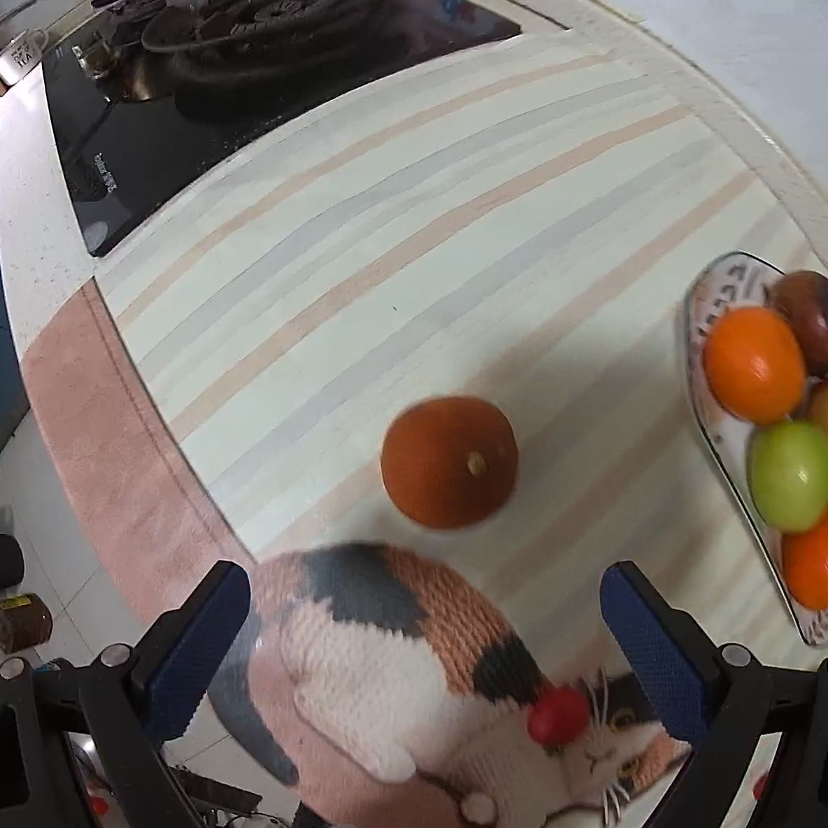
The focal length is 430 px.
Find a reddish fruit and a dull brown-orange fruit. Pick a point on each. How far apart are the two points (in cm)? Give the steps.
Reddish fruit: at (561, 712), depth ~ 16.1 cm
Dull brown-orange fruit: at (448, 453), depth ~ 14.5 cm
Gap across the image ~ 13.3 cm
Depth gap = 16.1 - 14.5 = 1.6 cm
Distance = sqrt(gap across the image**2 + depth gap**2) = sqrt(13.3**2 + 1.6**2) = 13.4 cm
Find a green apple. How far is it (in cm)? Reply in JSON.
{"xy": [790, 466], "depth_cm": 15.2}
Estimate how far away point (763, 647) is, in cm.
18.9
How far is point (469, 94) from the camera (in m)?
0.23
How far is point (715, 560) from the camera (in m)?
0.20
